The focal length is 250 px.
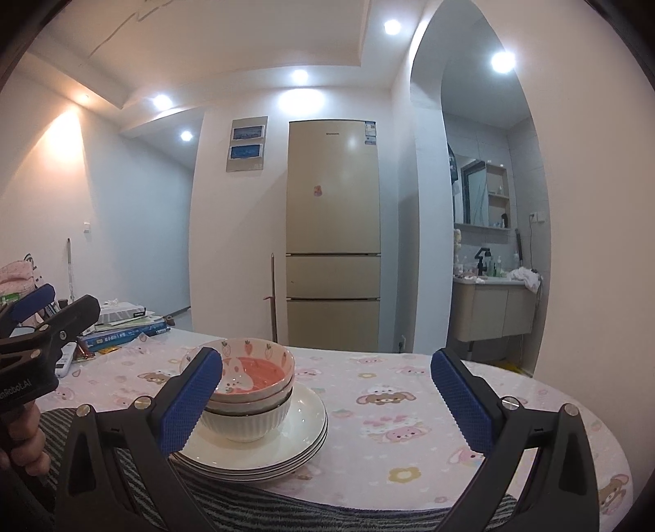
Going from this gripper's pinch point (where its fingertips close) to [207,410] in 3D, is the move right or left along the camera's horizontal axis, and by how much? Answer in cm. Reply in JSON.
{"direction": "left", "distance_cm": 10.7}

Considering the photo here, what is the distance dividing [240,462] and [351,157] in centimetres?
142.8

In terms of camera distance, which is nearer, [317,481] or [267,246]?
[317,481]

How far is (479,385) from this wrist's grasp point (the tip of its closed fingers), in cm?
7.8

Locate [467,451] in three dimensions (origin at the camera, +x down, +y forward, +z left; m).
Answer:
(0.213, 0.215, -0.171)

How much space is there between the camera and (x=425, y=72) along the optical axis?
3.855 feet

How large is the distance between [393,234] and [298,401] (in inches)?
66.74

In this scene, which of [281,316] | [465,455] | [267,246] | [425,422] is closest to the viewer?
[465,455]

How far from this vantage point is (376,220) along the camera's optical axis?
133.2 centimetres

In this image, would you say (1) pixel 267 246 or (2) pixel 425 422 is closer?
(2) pixel 425 422

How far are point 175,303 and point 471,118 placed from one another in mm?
4370

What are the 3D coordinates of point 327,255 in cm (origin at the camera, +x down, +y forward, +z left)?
(-11.1, 134.9, 0.0)

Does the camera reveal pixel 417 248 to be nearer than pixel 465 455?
No

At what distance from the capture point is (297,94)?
174.8 centimetres

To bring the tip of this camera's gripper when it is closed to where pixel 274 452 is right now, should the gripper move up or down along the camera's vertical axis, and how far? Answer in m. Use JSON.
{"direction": "down", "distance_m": 0.146}

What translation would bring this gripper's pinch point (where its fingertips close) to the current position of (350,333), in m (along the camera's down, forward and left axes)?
(0.283, 1.246, -0.127)

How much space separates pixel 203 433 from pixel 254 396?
130 mm

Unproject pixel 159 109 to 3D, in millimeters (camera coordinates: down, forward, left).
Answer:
(-1695, 1696, 1708)

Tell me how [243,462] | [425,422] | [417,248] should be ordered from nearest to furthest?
[243,462], [425,422], [417,248]

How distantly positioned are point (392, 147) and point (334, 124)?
2.313 feet

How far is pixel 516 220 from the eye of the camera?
1790 millimetres

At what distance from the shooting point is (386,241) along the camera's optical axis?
184.4 cm

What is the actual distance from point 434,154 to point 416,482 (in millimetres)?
1647

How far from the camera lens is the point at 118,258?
6.921 feet

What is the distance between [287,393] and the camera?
0.742 ft

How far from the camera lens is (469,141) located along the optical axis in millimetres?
1761

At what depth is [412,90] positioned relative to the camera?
129.9 centimetres
